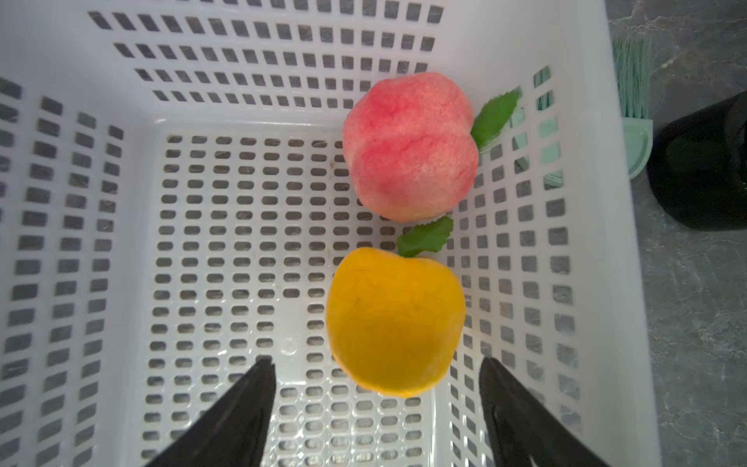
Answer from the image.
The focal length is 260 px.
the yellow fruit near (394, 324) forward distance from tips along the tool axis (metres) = 0.022
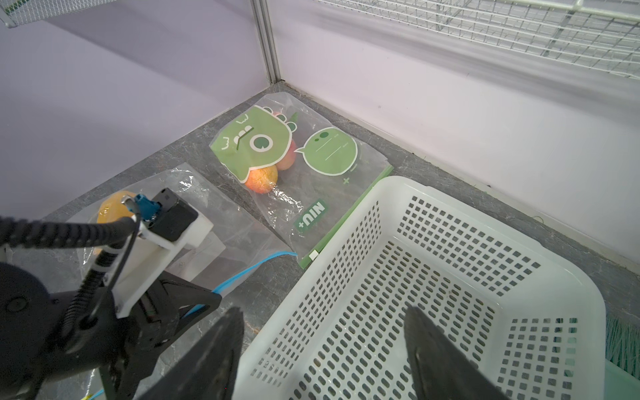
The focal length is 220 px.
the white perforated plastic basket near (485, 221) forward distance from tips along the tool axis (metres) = 0.182
